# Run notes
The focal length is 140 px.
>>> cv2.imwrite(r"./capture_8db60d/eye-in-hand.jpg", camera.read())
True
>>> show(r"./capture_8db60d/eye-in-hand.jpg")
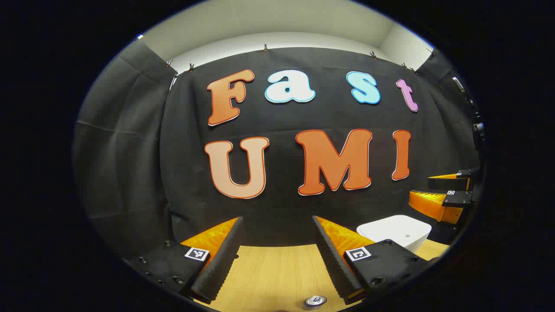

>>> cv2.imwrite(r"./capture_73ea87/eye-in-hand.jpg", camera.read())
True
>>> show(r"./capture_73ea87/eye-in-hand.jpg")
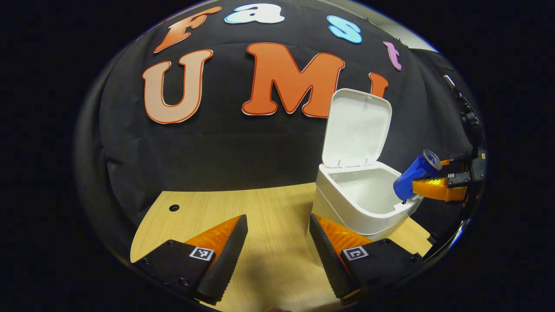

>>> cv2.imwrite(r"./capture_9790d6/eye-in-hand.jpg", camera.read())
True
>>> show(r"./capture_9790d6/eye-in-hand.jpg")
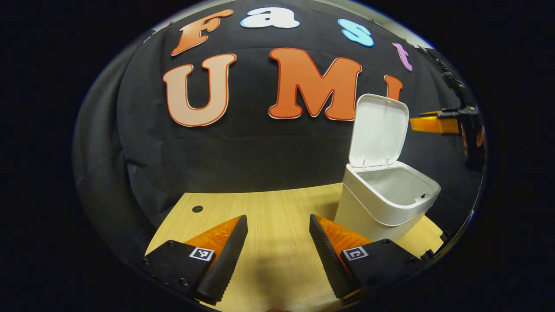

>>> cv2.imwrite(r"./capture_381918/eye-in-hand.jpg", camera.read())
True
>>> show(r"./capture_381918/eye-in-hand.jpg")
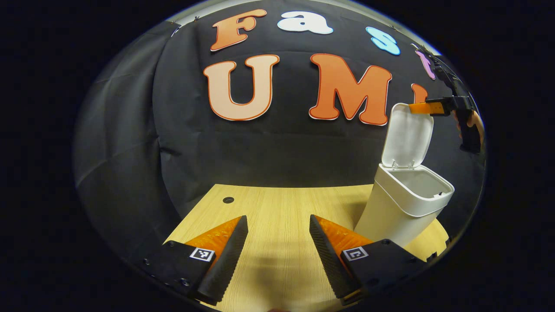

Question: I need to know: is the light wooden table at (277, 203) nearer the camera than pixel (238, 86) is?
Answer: No.

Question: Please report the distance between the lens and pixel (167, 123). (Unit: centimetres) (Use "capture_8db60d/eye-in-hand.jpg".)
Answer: 54.1 centimetres.

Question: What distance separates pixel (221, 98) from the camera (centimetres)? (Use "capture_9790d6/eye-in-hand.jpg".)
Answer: 36.9 centimetres.

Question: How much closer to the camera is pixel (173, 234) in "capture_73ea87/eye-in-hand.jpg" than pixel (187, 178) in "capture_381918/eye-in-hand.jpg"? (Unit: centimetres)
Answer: 24.8 centimetres.

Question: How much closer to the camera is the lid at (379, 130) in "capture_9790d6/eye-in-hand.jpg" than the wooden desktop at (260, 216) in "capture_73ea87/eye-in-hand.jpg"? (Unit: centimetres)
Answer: 19.3 centimetres.

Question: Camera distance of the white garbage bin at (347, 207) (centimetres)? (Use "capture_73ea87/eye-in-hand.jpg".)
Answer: 16.4 centimetres.

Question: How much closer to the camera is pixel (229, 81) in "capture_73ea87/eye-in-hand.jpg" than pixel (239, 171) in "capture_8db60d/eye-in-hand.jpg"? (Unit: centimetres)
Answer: 22.3 centimetres.

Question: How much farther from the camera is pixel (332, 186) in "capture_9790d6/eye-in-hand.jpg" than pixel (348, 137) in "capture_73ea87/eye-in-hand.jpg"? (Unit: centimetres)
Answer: 35.6 centimetres.

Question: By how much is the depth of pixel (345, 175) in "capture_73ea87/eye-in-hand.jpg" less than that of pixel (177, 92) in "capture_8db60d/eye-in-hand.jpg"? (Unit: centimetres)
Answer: 27.2 centimetres.

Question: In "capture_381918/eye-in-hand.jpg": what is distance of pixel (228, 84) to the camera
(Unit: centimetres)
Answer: 39.6 centimetres.

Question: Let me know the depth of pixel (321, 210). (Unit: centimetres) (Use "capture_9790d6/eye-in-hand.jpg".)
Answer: 49.1 centimetres.

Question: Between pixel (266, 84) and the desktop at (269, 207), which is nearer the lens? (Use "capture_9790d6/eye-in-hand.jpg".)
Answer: Pixel (266, 84).

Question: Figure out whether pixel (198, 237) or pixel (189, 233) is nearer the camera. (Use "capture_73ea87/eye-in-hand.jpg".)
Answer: Pixel (198, 237).

